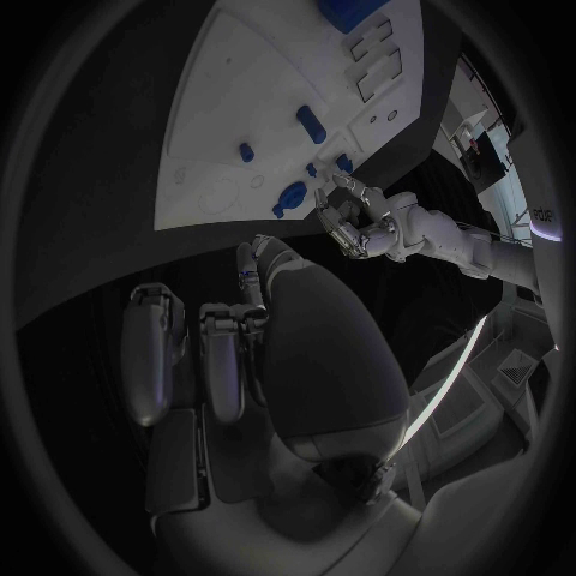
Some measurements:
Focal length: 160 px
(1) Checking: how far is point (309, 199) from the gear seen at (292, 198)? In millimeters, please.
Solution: 99 mm.
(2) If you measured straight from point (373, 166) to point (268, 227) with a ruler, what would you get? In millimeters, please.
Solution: 330 mm.
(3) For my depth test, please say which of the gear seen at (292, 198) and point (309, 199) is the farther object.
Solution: Point (309, 199).
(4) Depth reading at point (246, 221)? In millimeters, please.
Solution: 322 mm.
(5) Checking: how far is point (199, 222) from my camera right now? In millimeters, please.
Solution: 236 mm.
